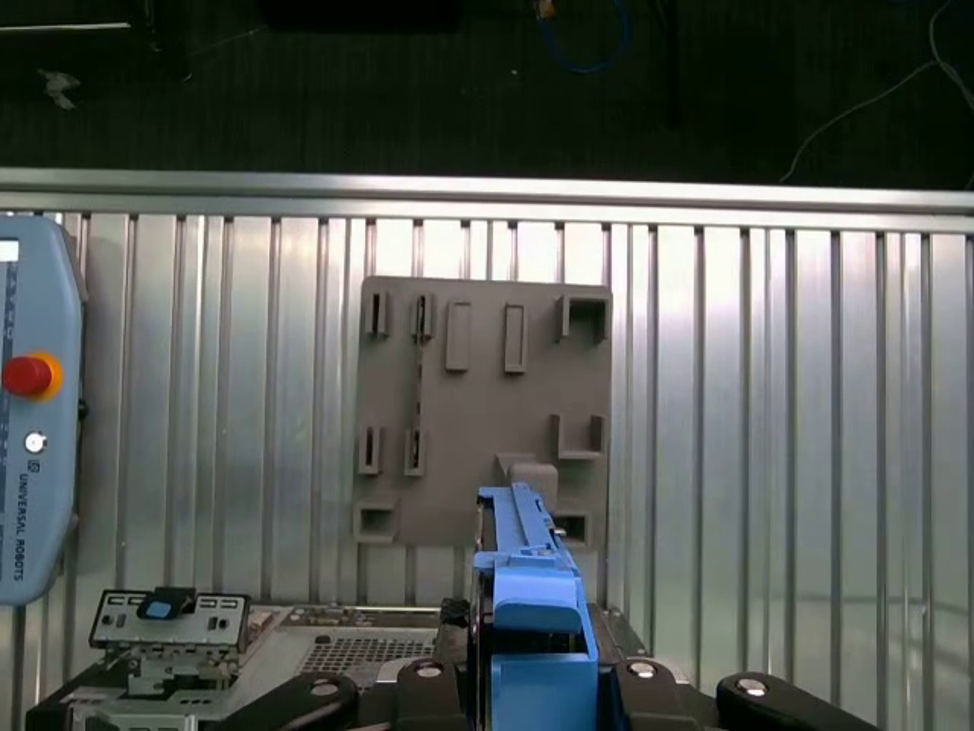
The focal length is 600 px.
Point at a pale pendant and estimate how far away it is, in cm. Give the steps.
Position in the image: (31, 456)
Opposite edges: (42, 217), (42, 596)
Apparent size = 596 - 217 = 379 px
True size ≈ 28.7 cm
Distance = focal length × true size / apparent size = 600 × 28.7 / 379 = 45.4 cm
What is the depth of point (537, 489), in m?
0.354
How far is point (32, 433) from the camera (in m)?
0.446
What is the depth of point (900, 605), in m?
0.508
